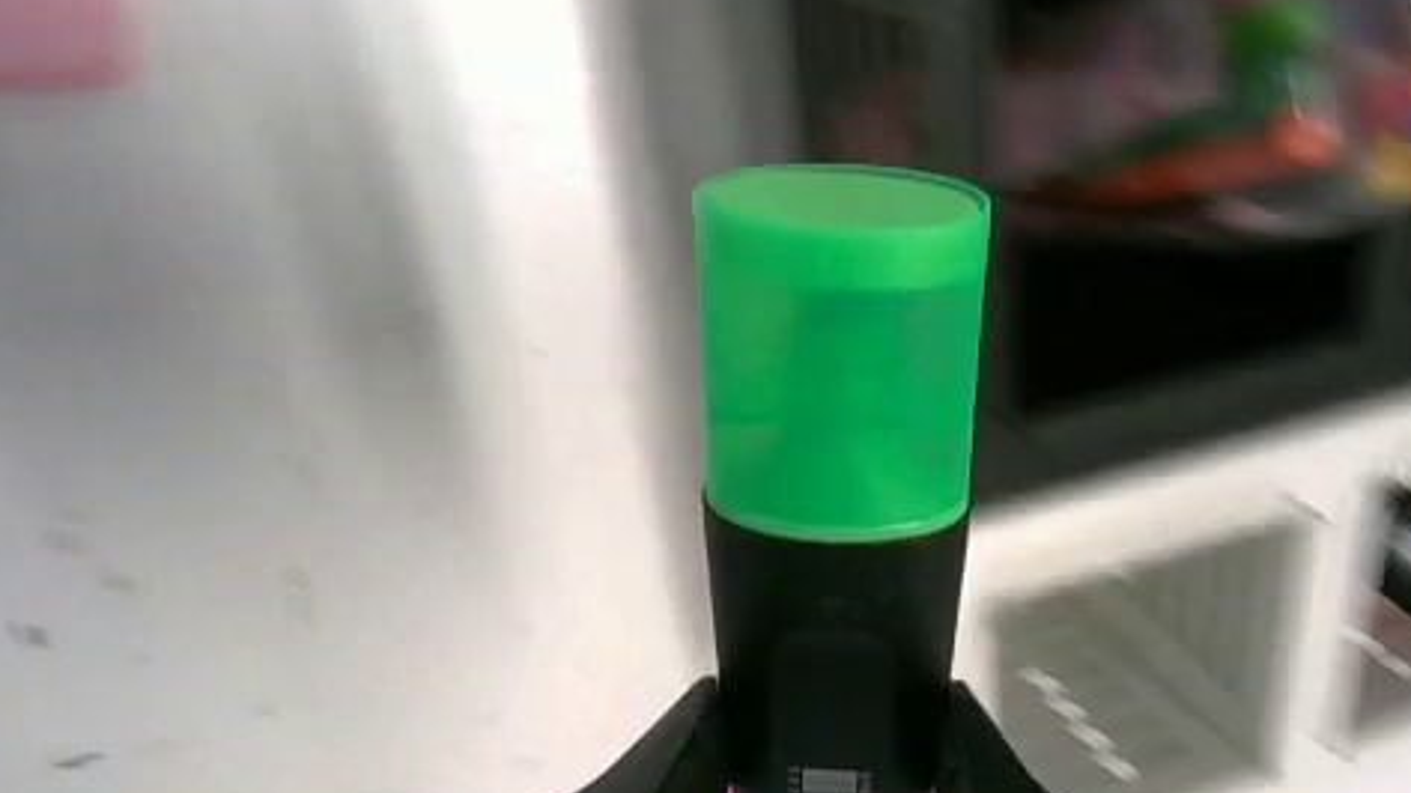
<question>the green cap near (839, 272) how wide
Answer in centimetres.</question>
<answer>2.6</answer>
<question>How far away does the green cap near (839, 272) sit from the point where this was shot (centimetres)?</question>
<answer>10.1</answer>
